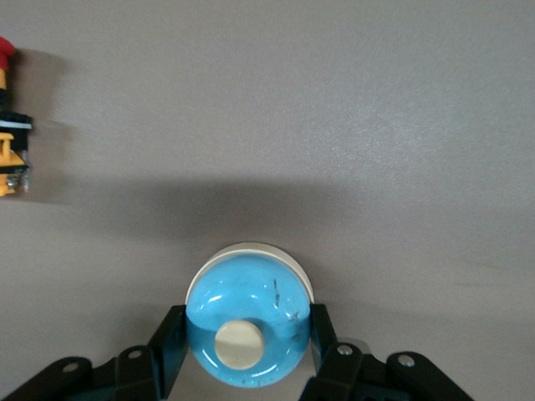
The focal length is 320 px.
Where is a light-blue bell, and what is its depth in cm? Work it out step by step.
Location: (249, 298)
Opposite edges: (186, 315), (308, 315)
Size in the image = 308 − 186 = 122 px
Real size ≈ 5.3 cm
Distance from the camera = focal length × real size ÷ size in the image = 320 × 5.3 ÷ 122 = 13.9 cm
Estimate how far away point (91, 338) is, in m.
0.179
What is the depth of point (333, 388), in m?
0.087
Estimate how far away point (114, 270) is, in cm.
17.4
